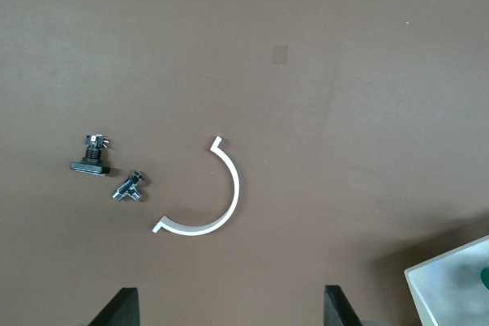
The approach-axis offset between the TCP and the white curved strip at column 166, row 223 is fifteen inches.
The arm's lateral step to align the jaws with the white curved strip at column 166, row 223 is five inches to the left.
